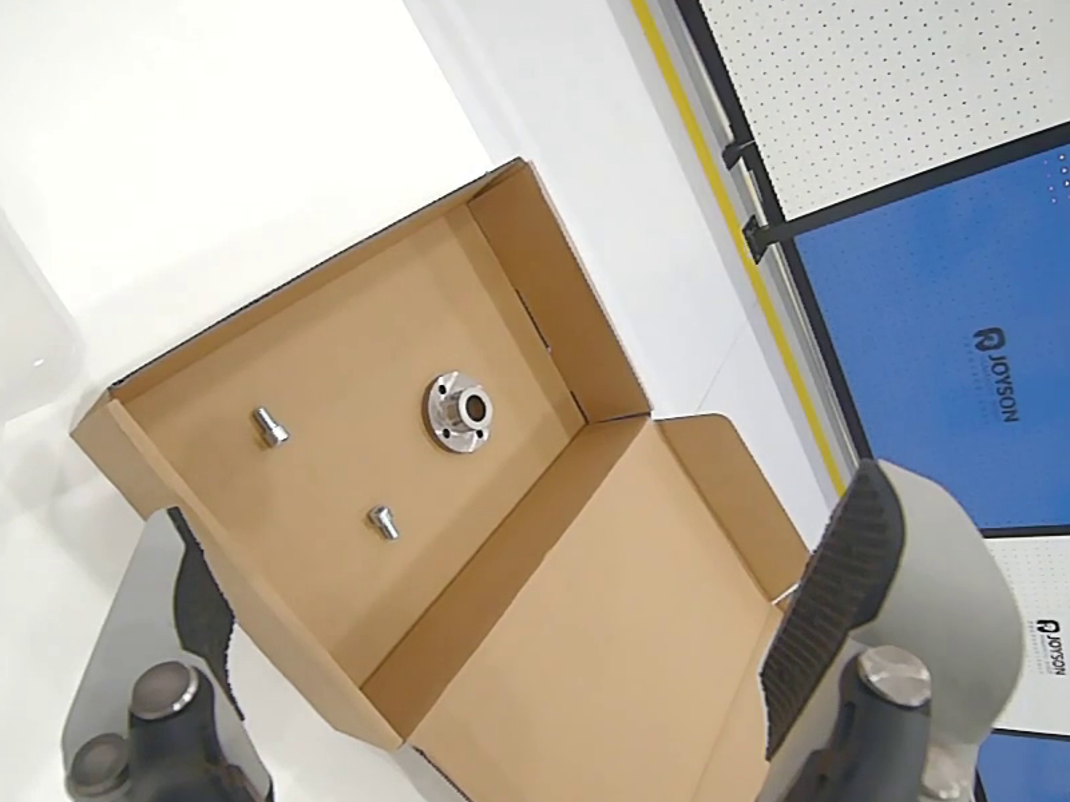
the hub located at (458, 405) width (real): 4.7 centimeters
